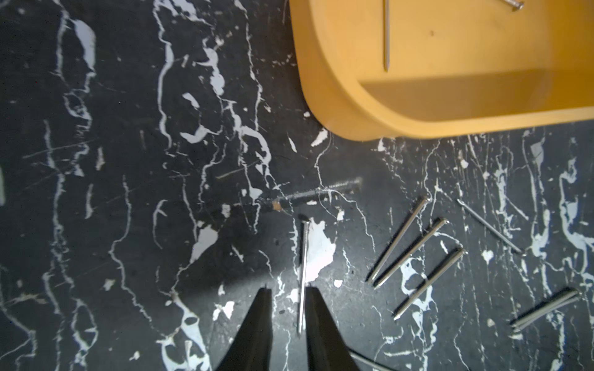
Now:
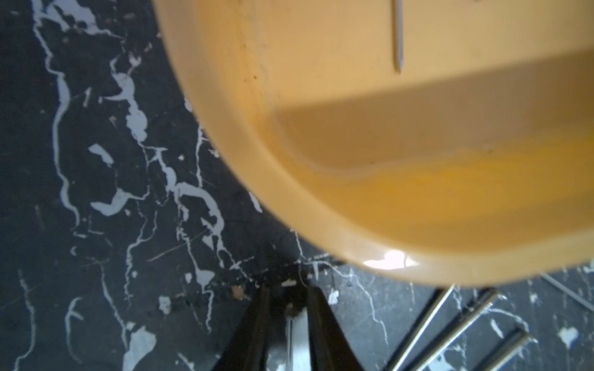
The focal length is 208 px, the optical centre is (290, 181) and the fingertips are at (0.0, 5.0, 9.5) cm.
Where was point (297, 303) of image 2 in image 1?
[316, 217]
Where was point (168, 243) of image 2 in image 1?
[232, 166]
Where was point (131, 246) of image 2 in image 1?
[206, 166]
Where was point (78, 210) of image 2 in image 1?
[170, 137]
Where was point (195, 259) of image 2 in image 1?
[249, 180]
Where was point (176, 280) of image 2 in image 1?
[235, 193]
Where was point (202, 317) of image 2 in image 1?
[251, 221]
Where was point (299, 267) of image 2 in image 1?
[318, 192]
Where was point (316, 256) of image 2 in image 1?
[331, 186]
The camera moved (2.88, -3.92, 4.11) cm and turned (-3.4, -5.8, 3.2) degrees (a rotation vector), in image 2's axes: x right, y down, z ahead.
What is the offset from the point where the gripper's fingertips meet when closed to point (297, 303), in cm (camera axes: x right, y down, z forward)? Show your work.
Same point in image 1: (316, 217)
Lens distortion: small
Corrected for the turn = (316, 217) rotated by (3.4, 5.8, -3.2) degrees = (339, 203)
Shift in y = 203 - 303 = -100 px
Pixels from centre = 203 - 181 = 22 px
Depth = (focal length × move down - pixels from centre × move ahead) / shift = (208 × (-3.92) - 22 × 4.11) / (-100) = (-815.36 - 90.42) / (-100) = -905.78 / (-100) = 9.1 cm
Right of the camera ≈ 0.3 cm
Down from the camera ≈ 5.0 cm
Offset = (right, down, depth) - fingertips = (0.3, 5.0, 9.1) - (0.0, 5.0, 9.5) = (0.3, 0.0, -0.4) cm
Between the fingers? yes
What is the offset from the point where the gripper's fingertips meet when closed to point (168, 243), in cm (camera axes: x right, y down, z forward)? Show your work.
Same point in image 1: (232, 166)
Lens distortion: small
Corrected for the turn = (232, 166) rotated by (3.4, 5.8, -3.2) degrees = (253, 157)
Shift in y = 157 - 243 = -86 px
Pixels from centre = 157 - 181 = -24 px
Depth = (focal length × move down - pixels from centre × move ahead) / shift = (208 × (-3.92) - (-24) × 4.11) / (-86) = (-815.36 - (-98.64)) / (-86) = -716.72 / (-86) = 8.3 cm
Right of the camera ≈ -4.9 cm
Down from the camera ≈ 2.3 cm
Offset = (right, down, depth) - fingertips = (-4.9, 2.3, 8.3) - (0.0, 5.0, 9.5) = (-4.9, -2.7, -1.2) cm
Between the fingers? no
